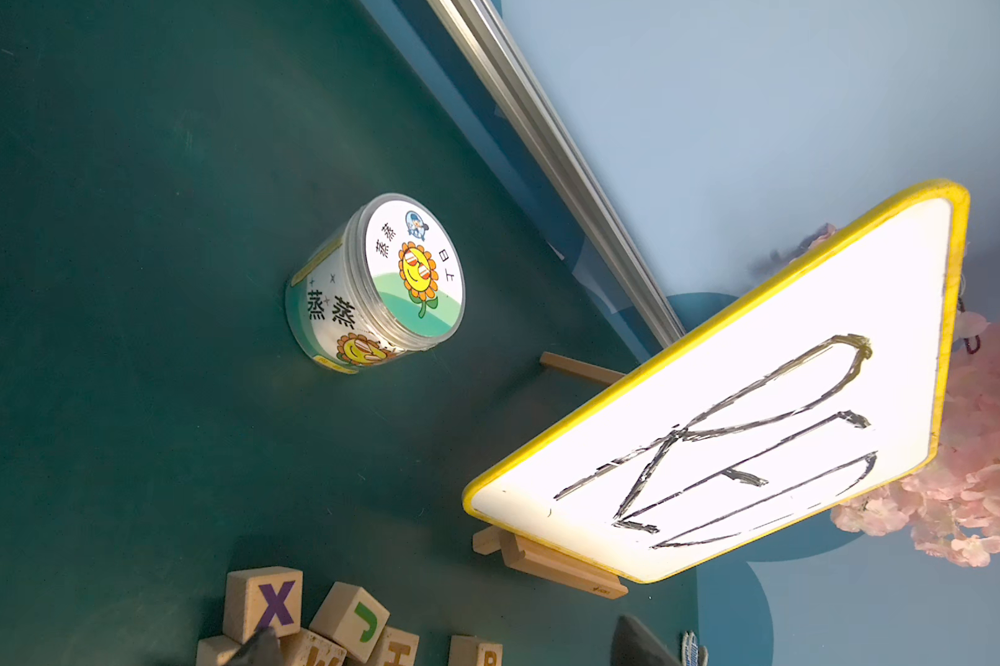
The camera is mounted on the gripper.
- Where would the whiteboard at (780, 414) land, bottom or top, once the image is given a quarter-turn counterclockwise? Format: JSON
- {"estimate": "top"}
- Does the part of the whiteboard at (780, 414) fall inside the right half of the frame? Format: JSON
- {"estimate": "yes"}
